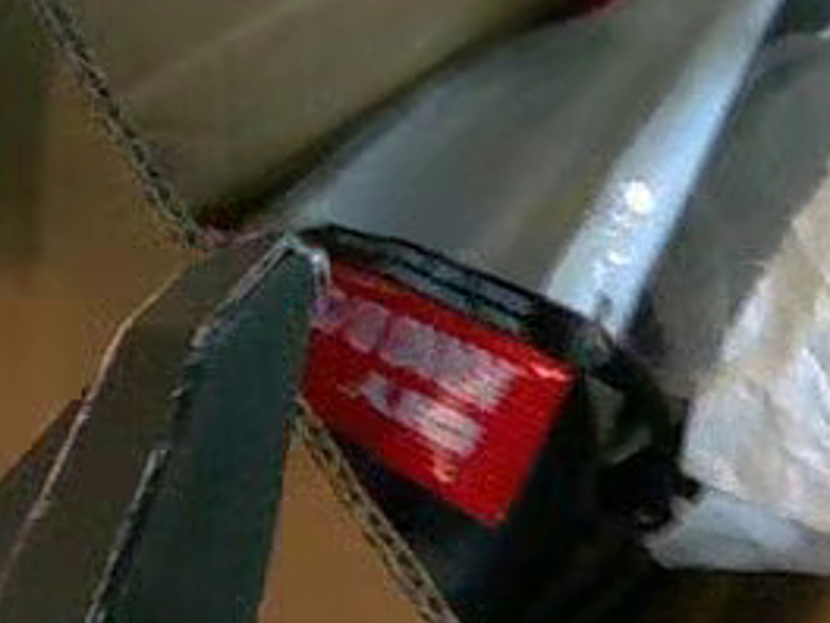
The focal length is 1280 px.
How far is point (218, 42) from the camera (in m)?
0.249
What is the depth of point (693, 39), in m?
0.299
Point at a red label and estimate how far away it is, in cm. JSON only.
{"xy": [435, 391], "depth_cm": 26.3}
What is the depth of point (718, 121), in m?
0.289
